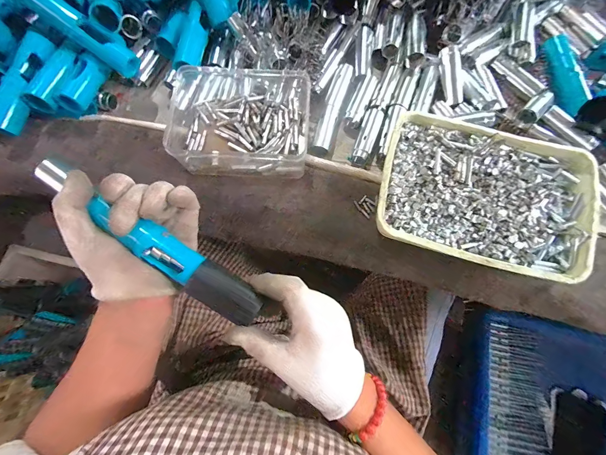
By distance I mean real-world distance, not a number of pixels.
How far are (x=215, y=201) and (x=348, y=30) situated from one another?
299 mm

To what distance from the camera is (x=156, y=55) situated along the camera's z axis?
37.5 cm

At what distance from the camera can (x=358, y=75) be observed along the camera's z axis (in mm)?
366

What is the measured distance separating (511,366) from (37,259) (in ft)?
3.399

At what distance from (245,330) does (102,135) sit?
0.974 ft

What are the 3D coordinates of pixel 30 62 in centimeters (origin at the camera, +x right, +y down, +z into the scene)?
(-31.6, -19.1, 32.0)

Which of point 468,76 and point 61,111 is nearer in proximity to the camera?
point 61,111

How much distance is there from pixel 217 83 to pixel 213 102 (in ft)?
0.164

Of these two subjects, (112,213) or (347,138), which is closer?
(112,213)

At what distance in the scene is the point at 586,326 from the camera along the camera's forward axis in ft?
1.011

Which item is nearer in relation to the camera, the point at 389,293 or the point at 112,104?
the point at 112,104

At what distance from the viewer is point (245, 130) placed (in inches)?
12.48

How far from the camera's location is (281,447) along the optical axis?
0.701 feet

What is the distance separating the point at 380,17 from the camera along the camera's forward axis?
15.35 inches

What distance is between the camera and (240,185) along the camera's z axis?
0.318 metres

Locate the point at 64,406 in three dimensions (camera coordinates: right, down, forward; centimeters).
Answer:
(-21.4, 16.1, 24.7)

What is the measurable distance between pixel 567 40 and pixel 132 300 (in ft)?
1.994

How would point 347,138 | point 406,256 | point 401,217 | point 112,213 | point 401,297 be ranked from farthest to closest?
point 401,297 > point 347,138 > point 406,256 > point 401,217 > point 112,213

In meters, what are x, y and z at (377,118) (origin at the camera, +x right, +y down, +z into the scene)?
(0.094, -0.138, 0.349)

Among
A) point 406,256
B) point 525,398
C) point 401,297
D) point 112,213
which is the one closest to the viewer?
point 112,213

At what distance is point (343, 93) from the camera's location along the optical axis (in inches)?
14.21

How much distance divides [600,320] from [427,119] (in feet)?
0.950

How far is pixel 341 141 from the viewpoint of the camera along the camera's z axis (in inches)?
14.02
